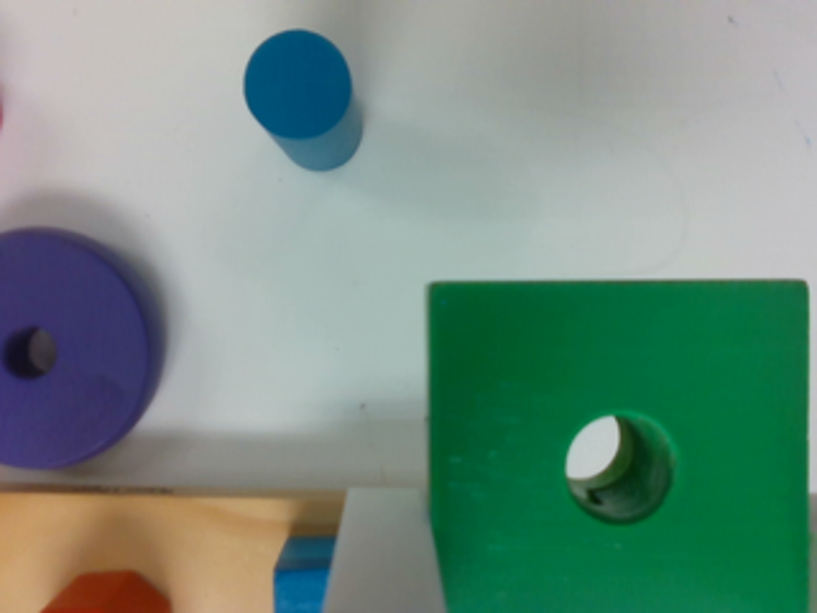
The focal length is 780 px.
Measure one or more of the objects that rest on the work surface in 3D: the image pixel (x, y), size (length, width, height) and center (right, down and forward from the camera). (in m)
blue cylinder: [299, 85], [0.030, 0.028, 0.060], [-0.029, -0.059, 0.239] m

